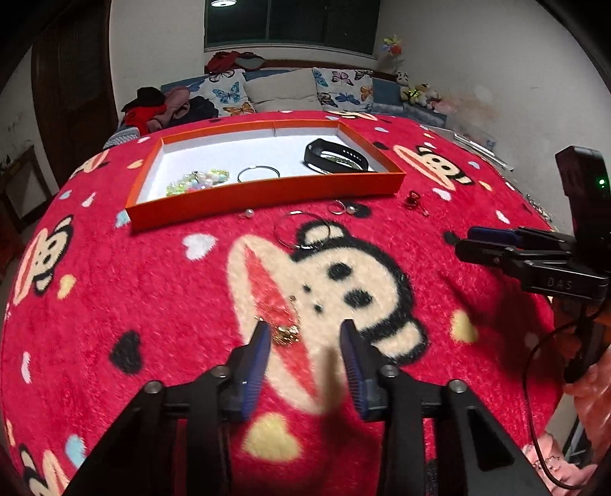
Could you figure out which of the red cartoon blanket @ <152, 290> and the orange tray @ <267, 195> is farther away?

the orange tray

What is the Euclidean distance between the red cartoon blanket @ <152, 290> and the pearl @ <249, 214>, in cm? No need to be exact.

11 centimetres

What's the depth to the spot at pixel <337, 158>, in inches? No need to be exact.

12 inches

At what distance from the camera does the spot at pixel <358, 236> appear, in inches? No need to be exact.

8 inches

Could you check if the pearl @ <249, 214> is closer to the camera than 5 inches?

nope

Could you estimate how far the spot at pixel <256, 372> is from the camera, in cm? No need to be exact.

8 centimetres

